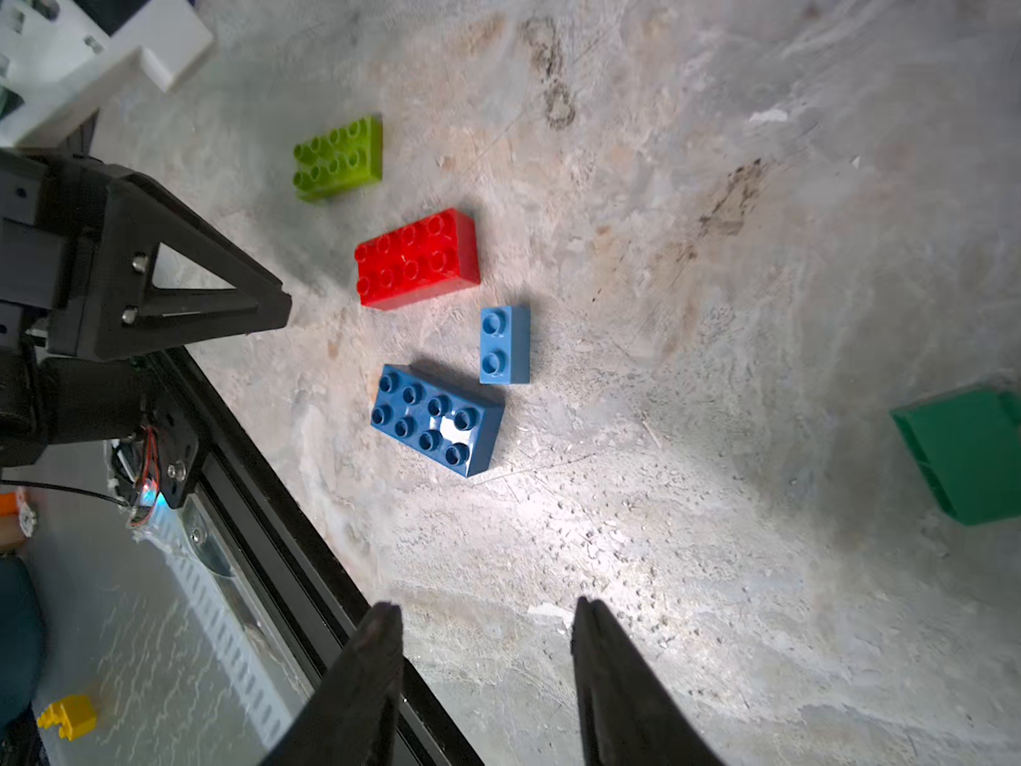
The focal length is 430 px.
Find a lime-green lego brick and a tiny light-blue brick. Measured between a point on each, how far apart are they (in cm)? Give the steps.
Lime-green lego brick: at (336, 157), depth ≈ 24.3 cm
Tiny light-blue brick: at (506, 320), depth ≈ 18.3 cm
Gap in the image plane ≈ 13.1 cm
Depth gap = 24.3 - 18.3 = 6.0 cm
Straight-line distance = sqrt(gap in the image plane^2 + depth gap^2) = sqrt(13.1^2 + 6.0^2) = 14.4 cm
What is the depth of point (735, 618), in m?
0.156
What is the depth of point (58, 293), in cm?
16.1
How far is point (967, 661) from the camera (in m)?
0.127
